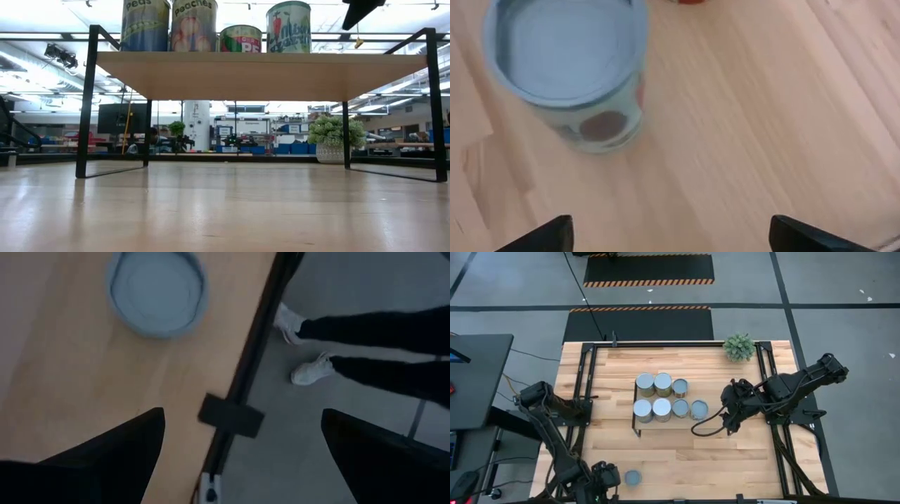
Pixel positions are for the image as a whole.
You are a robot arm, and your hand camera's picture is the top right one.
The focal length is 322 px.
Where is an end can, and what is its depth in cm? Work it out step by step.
Position in the image: (570, 60)
Endpoints: (494, 72), (643, 72)
Size in pixels = 643 − 494 = 149 px
Real size ≈ 5.7 cm
Depth = focal length × real size / size in pixels = 322 × 5.7 / 149 = 12.3 cm
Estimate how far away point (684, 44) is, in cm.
21.0
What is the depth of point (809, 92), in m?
0.360
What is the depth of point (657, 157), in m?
0.197
